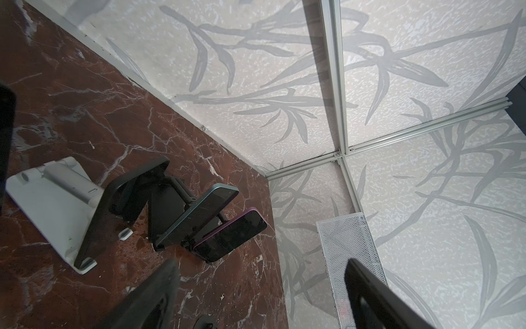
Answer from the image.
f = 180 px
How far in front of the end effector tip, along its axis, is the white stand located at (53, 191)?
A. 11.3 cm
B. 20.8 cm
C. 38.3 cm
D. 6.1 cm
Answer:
A
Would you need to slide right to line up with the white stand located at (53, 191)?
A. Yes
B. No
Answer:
B
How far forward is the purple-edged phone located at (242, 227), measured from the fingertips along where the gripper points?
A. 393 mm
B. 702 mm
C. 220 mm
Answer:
C
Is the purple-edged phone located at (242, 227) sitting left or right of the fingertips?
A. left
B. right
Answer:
A
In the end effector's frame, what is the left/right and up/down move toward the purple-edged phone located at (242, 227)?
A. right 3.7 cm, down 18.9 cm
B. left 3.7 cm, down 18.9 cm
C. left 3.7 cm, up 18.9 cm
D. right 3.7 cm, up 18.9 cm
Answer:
B
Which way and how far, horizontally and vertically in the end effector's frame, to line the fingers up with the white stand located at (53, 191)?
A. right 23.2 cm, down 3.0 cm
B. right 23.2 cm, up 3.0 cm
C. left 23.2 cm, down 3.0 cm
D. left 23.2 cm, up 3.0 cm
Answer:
C
